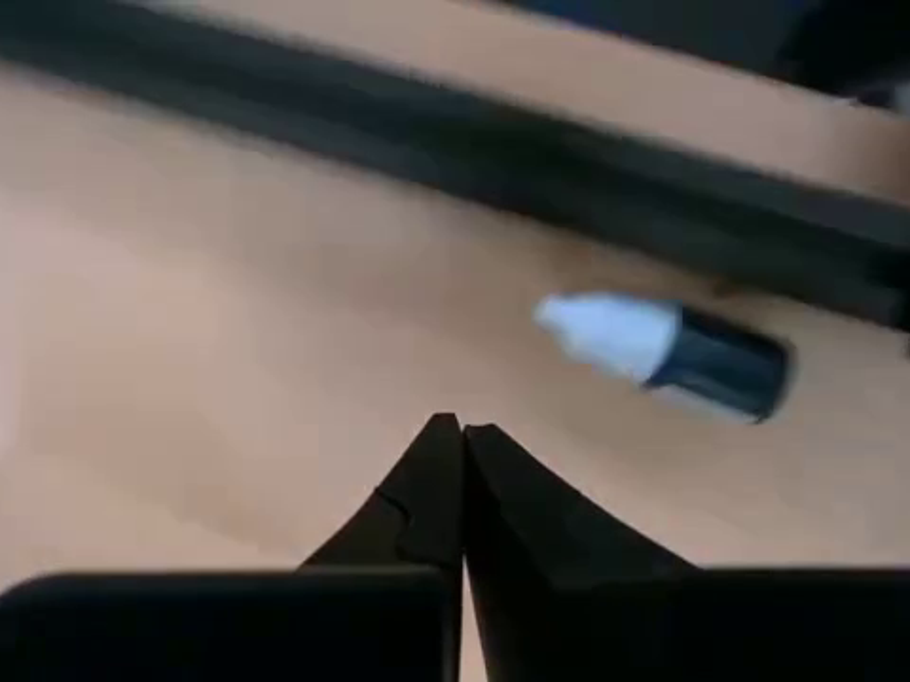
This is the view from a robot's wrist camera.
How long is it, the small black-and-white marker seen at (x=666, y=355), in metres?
about 0.050 m
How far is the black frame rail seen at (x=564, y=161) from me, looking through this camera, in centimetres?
about 11.6 cm
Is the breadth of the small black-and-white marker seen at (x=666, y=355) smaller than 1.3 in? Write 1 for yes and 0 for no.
1
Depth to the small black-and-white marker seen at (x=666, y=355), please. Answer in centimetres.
about 11.9 cm
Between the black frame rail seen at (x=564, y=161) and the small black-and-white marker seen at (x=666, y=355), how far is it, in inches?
about 1.7 in
